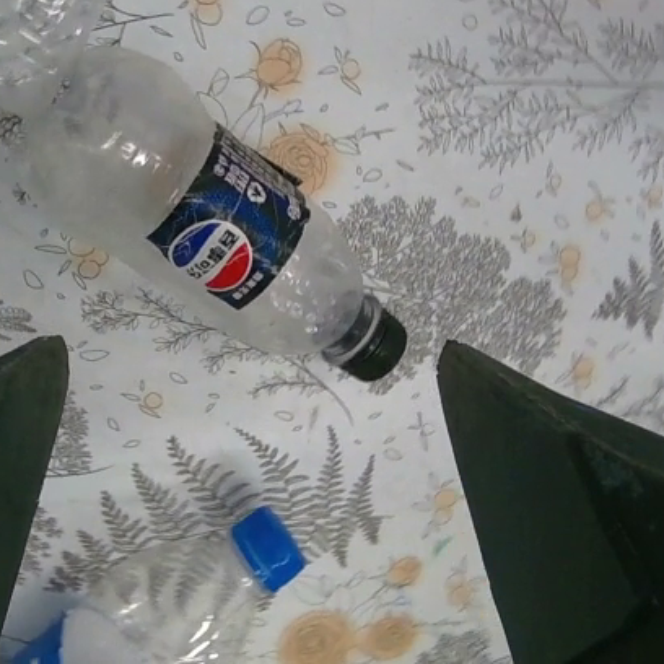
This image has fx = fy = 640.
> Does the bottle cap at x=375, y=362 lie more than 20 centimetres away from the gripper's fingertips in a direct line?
No
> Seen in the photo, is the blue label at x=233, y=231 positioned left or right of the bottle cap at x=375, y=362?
left
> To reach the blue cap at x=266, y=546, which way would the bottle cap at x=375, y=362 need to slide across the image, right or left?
left
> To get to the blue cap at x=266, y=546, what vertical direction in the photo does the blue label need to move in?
down
